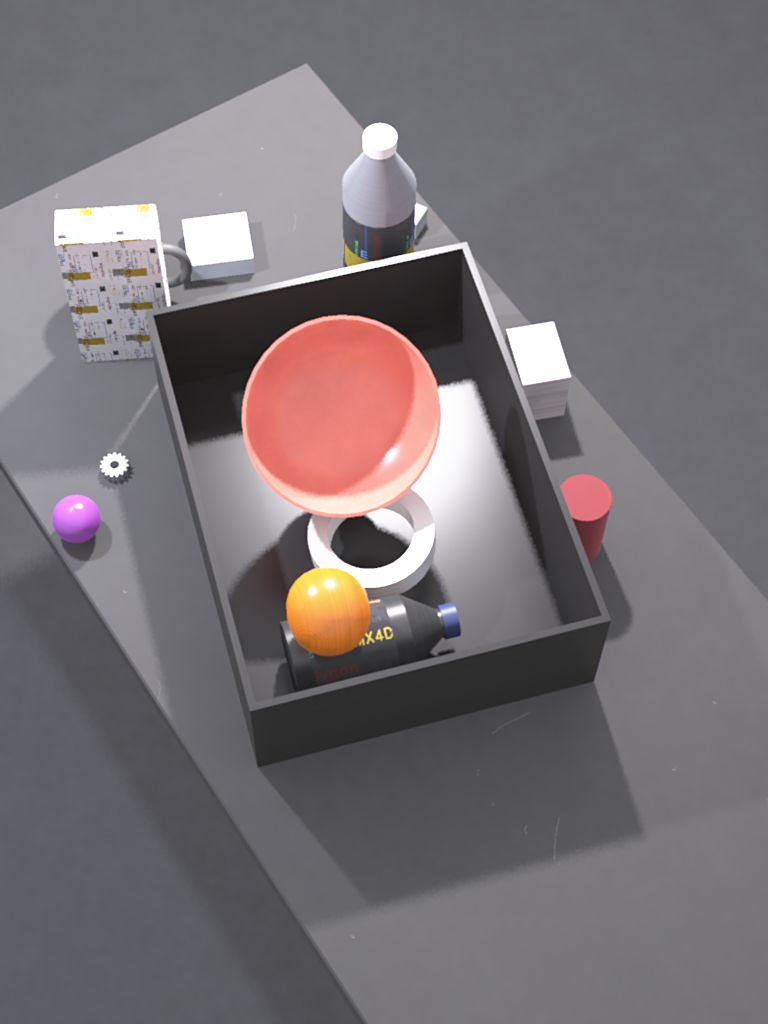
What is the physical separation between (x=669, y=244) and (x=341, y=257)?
1.029 meters

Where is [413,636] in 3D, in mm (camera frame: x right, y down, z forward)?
(25, 104, 1484)

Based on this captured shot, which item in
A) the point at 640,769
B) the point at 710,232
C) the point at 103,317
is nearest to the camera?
the point at 640,769

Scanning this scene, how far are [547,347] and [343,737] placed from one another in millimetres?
414

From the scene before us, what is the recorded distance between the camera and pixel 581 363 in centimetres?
255.3

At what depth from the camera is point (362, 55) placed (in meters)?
2.846

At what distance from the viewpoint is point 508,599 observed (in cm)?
157.0

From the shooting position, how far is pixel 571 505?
60.19 inches

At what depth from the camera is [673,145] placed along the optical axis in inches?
108.66

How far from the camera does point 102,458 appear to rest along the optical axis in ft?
5.385

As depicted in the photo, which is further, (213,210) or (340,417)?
(213,210)

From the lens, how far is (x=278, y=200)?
1.796 metres

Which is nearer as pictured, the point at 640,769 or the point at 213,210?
the point at 640,769

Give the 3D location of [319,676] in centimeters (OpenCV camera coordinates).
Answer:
(-5.4, 13.7, 147.5)

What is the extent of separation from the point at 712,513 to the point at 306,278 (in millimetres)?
1007

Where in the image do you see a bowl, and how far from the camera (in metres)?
(341,416), 1.555 metres

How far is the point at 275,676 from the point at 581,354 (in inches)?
45.64

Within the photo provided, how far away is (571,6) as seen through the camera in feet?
9.533

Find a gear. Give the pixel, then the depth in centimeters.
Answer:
(112, 463), 163.1 centimeters
